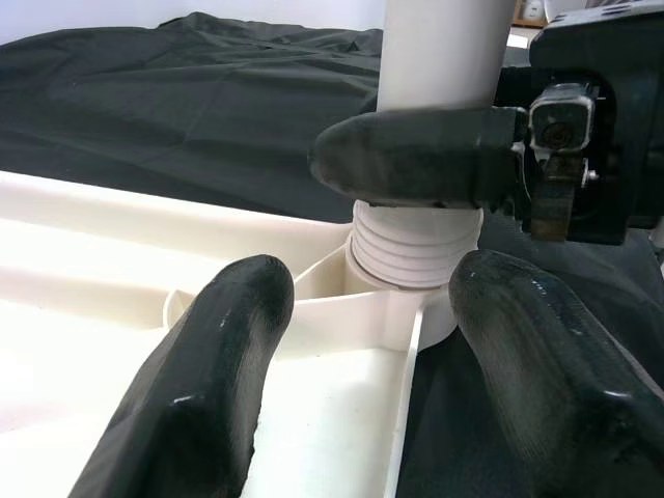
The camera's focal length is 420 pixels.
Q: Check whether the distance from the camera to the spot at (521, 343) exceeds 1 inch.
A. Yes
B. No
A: A.
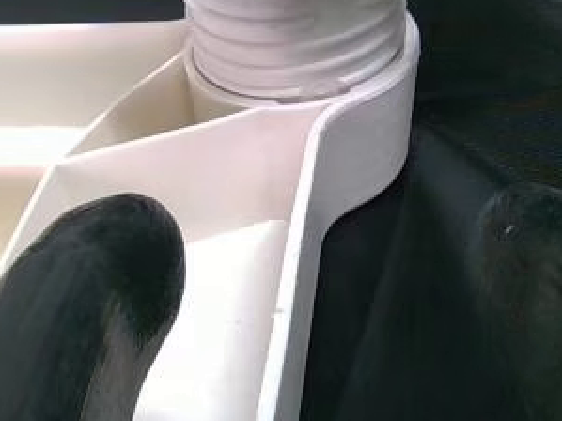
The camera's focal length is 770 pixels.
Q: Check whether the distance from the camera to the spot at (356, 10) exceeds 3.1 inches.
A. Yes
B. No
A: A.
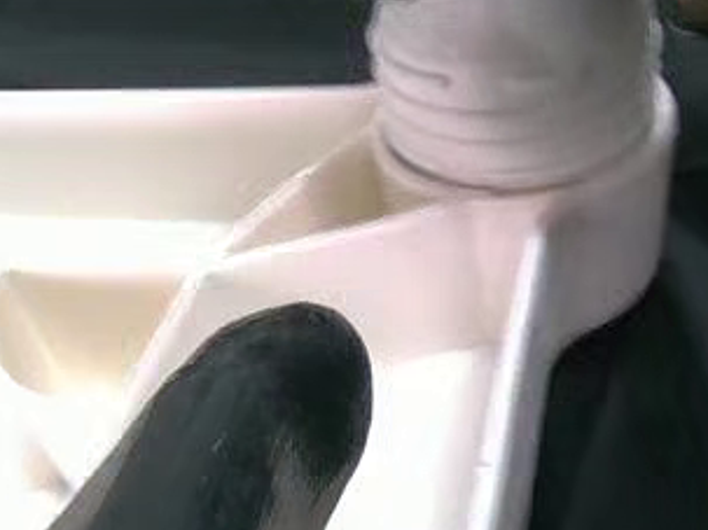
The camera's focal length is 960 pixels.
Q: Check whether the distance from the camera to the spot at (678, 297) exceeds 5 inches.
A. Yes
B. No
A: A.
